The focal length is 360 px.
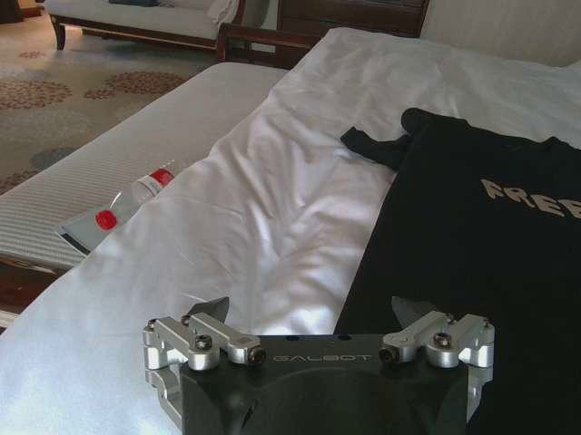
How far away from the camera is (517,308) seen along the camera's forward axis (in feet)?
1.100

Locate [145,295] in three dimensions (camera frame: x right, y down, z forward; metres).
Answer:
(-0.117, 0.059, 0.285)

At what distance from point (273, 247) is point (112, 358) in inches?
8.11

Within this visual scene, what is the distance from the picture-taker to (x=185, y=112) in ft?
3.608

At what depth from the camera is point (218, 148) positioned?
533 mm

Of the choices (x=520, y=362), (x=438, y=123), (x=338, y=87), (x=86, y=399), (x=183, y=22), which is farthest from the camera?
(x=183, y=22)

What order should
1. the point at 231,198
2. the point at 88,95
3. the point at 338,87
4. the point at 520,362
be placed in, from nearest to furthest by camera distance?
the point at 520,362
the point at 231,198
the point at 338,87
the point at 88,95

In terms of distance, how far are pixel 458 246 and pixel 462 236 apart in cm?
1.9

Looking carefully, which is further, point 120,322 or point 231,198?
point 231,198

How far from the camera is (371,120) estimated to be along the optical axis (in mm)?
671

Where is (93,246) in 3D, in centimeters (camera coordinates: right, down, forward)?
(-32.5, 4.0, 58.1)

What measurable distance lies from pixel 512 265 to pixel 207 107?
1018mm

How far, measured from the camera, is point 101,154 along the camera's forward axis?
2.768 ft

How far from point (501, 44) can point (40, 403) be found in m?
3.836

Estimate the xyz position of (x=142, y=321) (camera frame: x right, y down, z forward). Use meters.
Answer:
(-0.113, 0.074, 0.268)

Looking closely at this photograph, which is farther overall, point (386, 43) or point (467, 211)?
point (386, 43)

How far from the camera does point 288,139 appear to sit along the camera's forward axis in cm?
55.5

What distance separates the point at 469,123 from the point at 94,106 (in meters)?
2.228

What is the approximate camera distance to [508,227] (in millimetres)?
430

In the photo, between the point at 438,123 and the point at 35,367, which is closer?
the point at 35,367

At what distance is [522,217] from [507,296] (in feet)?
0.515

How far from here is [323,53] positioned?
1.146 m

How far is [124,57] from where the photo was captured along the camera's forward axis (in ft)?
10.231
